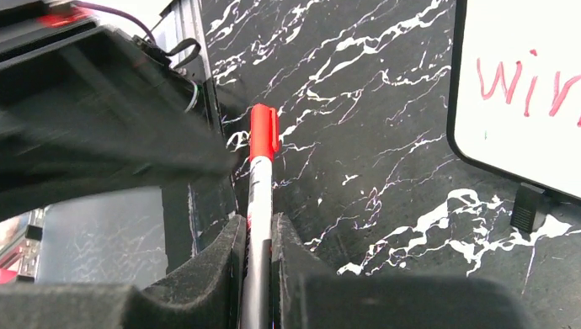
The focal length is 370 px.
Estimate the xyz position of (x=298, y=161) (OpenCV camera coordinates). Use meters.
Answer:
(0.008, -0.002, 0.377)

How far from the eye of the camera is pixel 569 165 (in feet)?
0.664

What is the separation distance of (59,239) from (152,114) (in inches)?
25.60

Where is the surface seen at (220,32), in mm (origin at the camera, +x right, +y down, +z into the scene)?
(-111, -207, 578)

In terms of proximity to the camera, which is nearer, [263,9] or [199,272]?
[199,272]

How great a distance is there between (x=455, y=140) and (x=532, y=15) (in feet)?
0.299

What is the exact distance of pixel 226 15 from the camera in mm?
589

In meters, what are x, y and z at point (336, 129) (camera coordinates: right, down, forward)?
(0.045, -0.034, 0.364)

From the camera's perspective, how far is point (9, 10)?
0.131m

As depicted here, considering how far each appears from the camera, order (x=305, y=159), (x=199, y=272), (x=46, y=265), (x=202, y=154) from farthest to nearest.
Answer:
(x=46, y=265)
(x=305, y=159)
(x=202, y=154)
(x=199, y=272)

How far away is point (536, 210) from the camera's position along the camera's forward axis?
21.3 centimetres

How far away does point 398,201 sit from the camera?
29.7 centimetres

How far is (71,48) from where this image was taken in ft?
0.459

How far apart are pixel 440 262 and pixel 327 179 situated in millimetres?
125

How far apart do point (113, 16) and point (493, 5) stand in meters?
0.697

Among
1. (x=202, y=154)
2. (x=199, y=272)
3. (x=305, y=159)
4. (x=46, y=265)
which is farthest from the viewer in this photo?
(x=46, y=265)

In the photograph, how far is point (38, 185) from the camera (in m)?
0.134

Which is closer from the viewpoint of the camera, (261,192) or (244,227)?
(244,227)

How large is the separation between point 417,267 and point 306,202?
0.120 m

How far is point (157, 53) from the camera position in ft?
1.476

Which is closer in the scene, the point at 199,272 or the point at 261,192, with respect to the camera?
the point at 199,272

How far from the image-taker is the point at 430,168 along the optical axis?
0.958ft

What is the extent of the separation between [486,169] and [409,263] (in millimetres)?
86
